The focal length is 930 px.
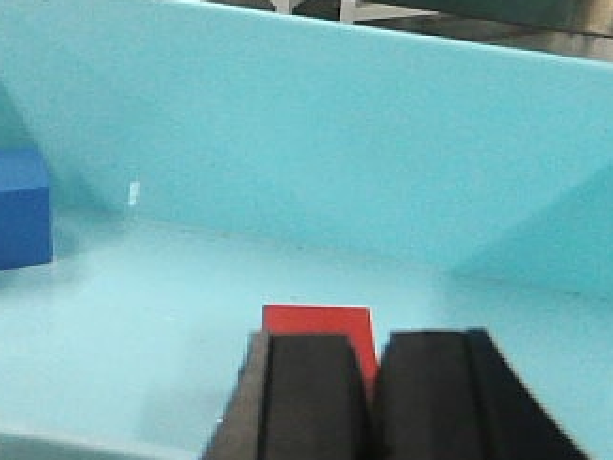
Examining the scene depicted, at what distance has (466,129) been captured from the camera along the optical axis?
36.0cm

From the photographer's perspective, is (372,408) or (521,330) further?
(521,330)

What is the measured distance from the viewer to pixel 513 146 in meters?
0.360

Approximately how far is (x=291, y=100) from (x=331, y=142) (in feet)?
0.076

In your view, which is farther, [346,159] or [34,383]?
[346,159]

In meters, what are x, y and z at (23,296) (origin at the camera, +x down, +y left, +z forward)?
(0.024, 0.103, 0.354)

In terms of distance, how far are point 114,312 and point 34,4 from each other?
12.5cm

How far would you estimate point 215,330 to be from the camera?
1.135 ft

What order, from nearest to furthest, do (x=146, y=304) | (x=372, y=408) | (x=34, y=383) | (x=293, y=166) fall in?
(x=372, y=408)
(x=34, y=383)
(x=146, y=304)
(x=293, y=166)

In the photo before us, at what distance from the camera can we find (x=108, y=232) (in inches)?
15.46

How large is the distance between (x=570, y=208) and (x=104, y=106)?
0.634 feet

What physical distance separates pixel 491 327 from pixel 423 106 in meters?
0.090

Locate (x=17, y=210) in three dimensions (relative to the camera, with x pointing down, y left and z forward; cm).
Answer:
(-0.8, 10.6, 35.4)

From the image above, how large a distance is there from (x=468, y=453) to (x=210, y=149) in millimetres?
305

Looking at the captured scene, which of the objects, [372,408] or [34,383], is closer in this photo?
[372,408]

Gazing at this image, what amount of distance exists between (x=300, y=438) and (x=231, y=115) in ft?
0.956

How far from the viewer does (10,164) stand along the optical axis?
36.4cm

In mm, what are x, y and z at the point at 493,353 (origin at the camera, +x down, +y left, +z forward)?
(14, -21, 107)

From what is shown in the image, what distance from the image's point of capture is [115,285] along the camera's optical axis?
36.4 cm

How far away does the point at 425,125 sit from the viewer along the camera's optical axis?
36.2 centimetres

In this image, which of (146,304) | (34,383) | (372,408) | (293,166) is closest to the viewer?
(372,408)

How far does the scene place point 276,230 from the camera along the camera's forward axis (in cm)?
39.6

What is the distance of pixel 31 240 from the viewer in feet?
1.191
